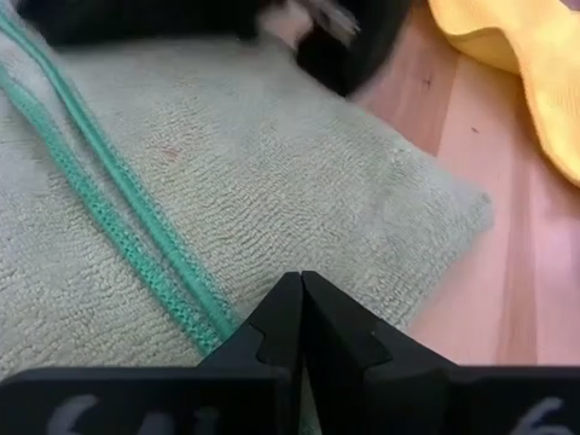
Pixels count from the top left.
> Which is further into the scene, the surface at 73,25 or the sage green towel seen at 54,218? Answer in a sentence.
Of the surface at 73,25 and the sage green towel seen at 54,218, the camera is farther from the surface at 73,25.
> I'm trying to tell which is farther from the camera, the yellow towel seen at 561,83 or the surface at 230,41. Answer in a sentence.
Between the yellow towel seen at 561,83 and the surface at 230,41, the object deeper in the scene is the yellow towel seen at 561,83.
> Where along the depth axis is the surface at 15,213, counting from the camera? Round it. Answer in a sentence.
The distance between the lens and the surface at 15,213 is 4 inches.
